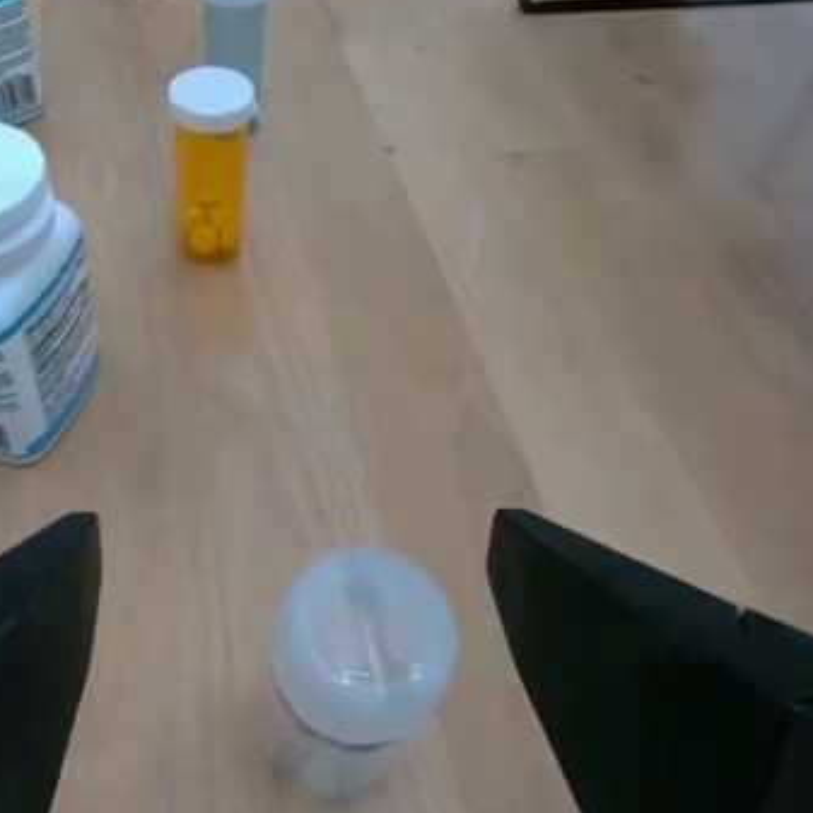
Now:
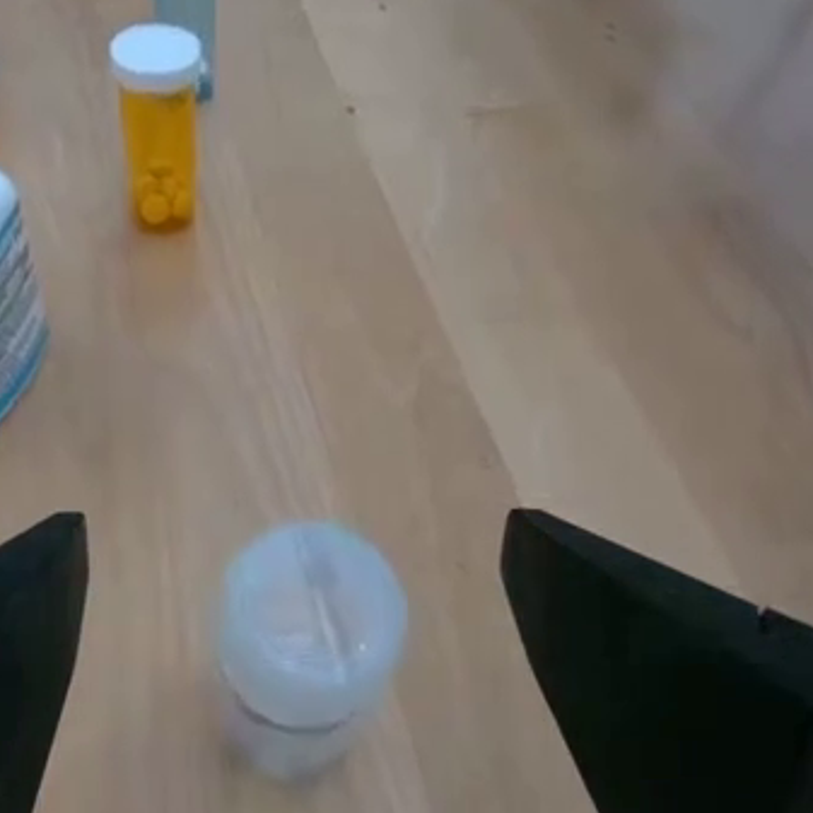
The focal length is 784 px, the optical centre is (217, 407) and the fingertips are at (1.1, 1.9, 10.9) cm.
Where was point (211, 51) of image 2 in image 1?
[259, 91]
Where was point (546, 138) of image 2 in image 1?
[581, 181]
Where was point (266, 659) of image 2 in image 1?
[320, 676]
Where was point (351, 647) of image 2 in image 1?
[402, 669]
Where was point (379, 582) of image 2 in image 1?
[433, 609]
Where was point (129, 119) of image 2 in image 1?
[181, 155]
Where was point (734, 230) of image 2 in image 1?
[766, 275]
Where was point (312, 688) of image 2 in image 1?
[363, 706]
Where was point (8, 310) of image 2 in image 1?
[69, 335]
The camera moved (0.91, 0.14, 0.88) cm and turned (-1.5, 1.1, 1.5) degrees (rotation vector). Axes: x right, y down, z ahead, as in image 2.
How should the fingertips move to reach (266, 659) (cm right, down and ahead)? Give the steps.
Same point in image 1: (320, 676)
Lens distortion: small
With the camera's turn undone = (320, 676) rotated by (1.5, -1.1, -1.5) degrees = (311, 650)
Parallax in x = 311 - 266 = 45 px
Pixels from centre = 311 - 217 = 94 px
Depth = (focal length * move right - pixels from centre * move ahead) / parallax = (784 * 0.91 - 94 * 0.88) / 45 = (713.44 - 82.72) / 45 = 630.72 / 45 = 14.0 cm
Right of the camera = (x - centre x) * depth / focal length = (266 - 217) * 14.0 / 784 = 0.9 cm
Down from the camera = (y - centre y) * depth / focal length = (659 - 407) * 14.0 / 784 = 4.5 cm
Offset = (right, down, depth) - fingertips = (0.9, 4.5, 14.0) - (1.1, 1.9, 10.9) = (-0.2, 2.6, 3.1) cm
Would closing now pinch that exact spot? no
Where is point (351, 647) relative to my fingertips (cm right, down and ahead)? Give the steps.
Same point in image 1: (402, 669)
Lens distortion: small
With the camera's turn undone = (402, 669) rotated by (1.5, -1.1, -1.5) degrees = (391, 641)
Parallax in x = 391 - 351 = 40 px
Pixels from centre = 391 - 217 = 174 px
Depth = (focal length * move right - pixels from centre * move ahead) / parallax = (784 * 0.91 - 174 * 0.88) / 40 = (713.44 - 153.12) / 40 = 560.32 / 40 = 14.0 cm
Right of the camera = (x - centre x) * depth / focal length = (351 - 217) * 14.0 / 784 = 2.4 cm
Down from the camera = (y - centre y) * depth / focal length = (647 - 407) * 14.0 / 784 = 4.3 cm
Offset = (right, down, depth) - fingertips = (2.4, 4.3, 14.0) - (1.1, 1.9, 10.9) = (1.3, 2.4, 3.1) cm
Would closing now pinch that exact spot? no
